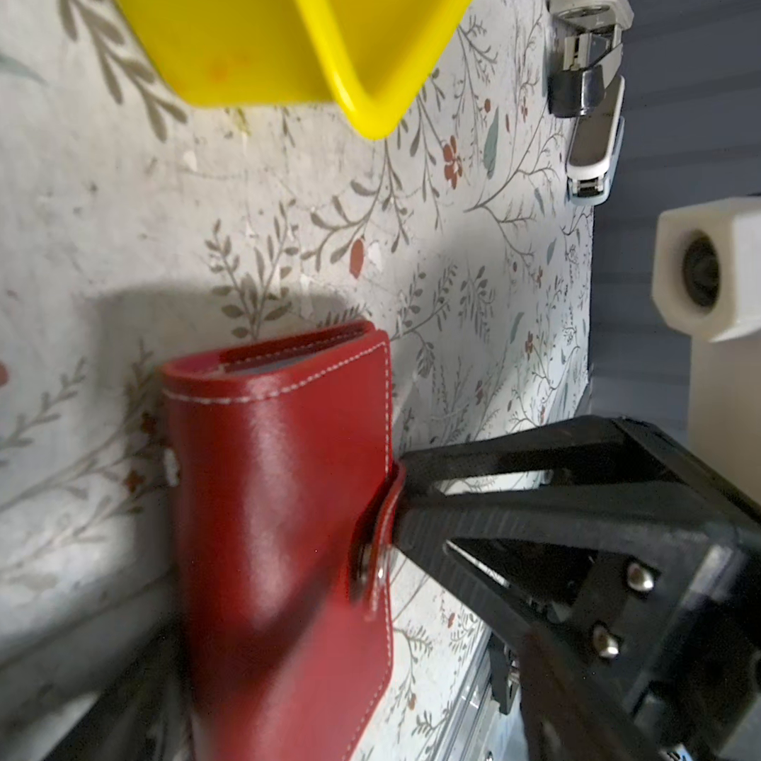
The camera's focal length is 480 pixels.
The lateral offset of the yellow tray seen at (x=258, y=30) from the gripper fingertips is 12 mm to the left.
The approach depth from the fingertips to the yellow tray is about 13 mm.
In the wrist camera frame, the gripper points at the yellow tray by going up.
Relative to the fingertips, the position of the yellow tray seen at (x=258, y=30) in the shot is higher.
